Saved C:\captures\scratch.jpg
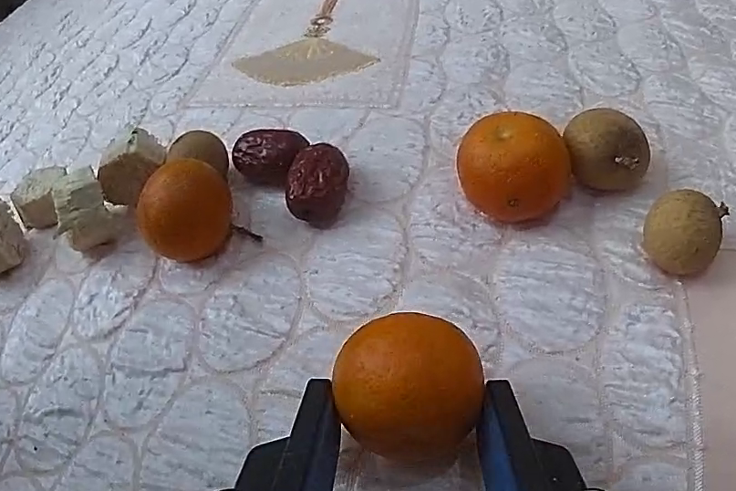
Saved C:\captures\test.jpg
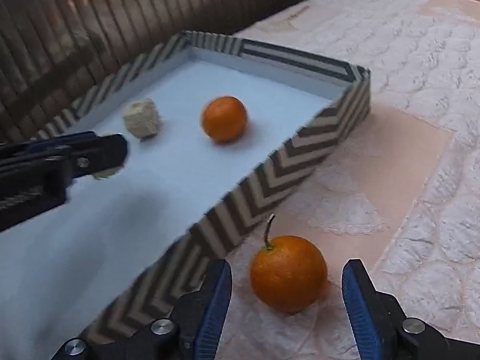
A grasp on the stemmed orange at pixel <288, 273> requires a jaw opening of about 0.03 meters.
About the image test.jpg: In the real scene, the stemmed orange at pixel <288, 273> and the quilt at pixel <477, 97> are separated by 0.21 meters, point to point.
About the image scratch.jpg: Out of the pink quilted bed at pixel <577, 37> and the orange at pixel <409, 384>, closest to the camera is the orange.
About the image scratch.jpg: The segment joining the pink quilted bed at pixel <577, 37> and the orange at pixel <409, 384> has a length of 0.20 meters.
